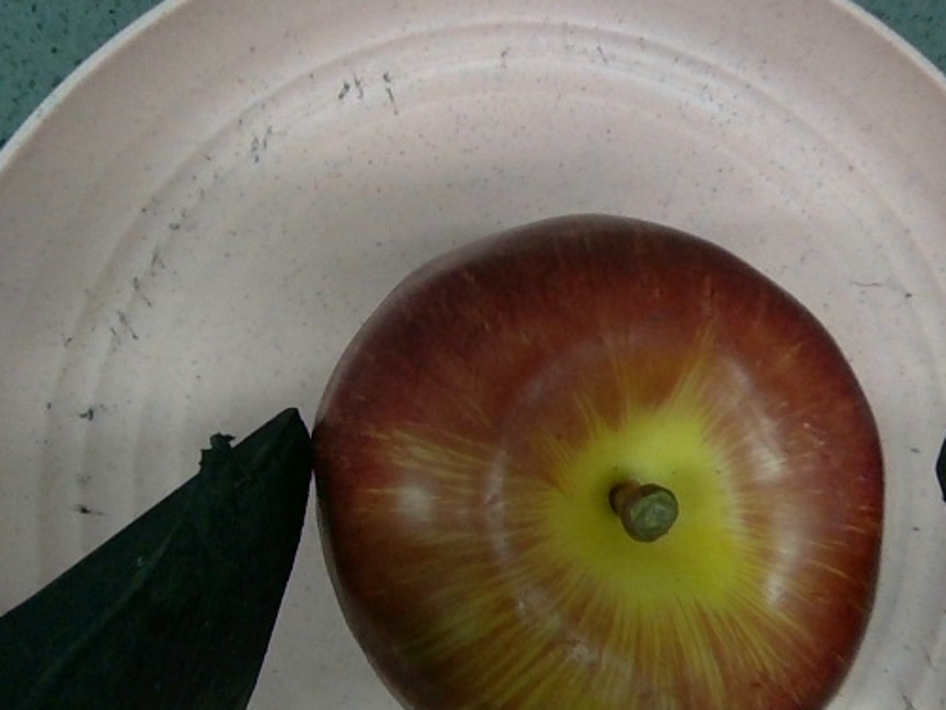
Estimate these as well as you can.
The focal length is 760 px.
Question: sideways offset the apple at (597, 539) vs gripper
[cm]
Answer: left 0.5

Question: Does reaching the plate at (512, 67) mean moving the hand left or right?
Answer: left

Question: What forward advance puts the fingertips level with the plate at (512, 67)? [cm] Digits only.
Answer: 9.0

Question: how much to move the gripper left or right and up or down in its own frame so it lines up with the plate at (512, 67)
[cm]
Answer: left 1.8 / up 2.9

